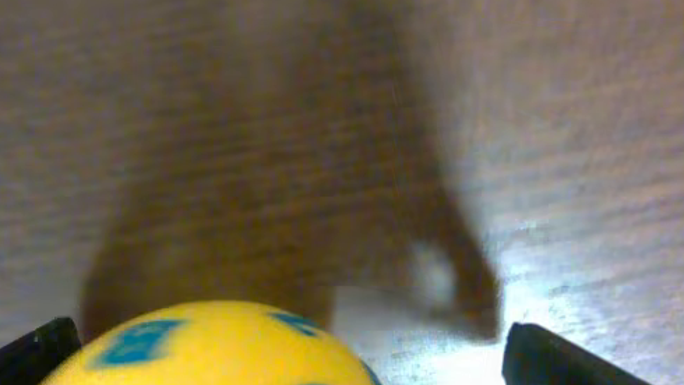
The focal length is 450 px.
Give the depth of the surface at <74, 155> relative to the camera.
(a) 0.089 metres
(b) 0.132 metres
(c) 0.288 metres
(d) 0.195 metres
a
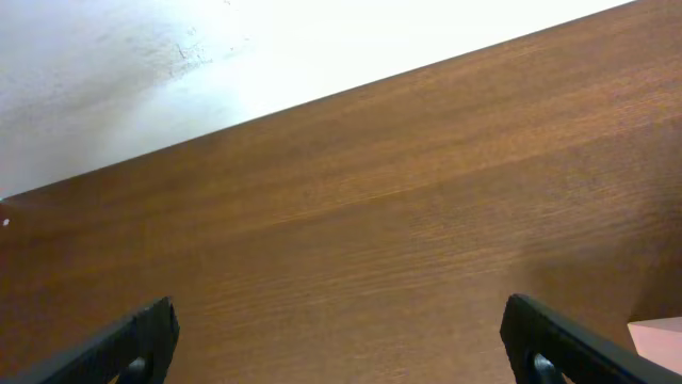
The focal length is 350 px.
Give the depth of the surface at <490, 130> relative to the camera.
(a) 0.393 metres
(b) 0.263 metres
a
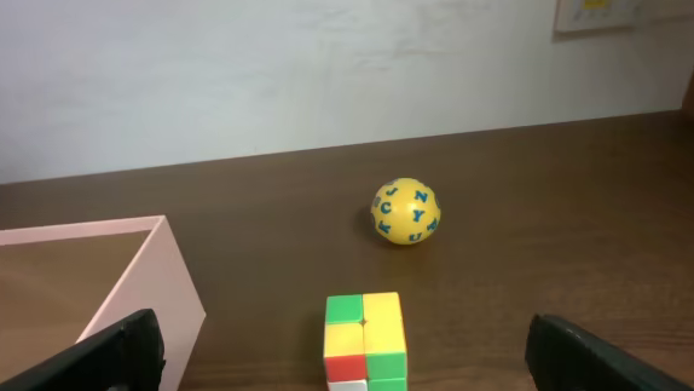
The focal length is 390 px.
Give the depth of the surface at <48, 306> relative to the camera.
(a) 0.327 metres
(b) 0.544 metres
a
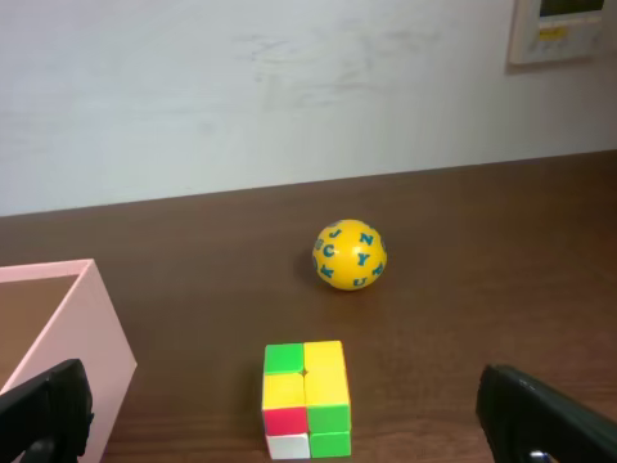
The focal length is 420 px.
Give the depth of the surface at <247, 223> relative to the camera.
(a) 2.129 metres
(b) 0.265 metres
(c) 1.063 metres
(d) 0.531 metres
d
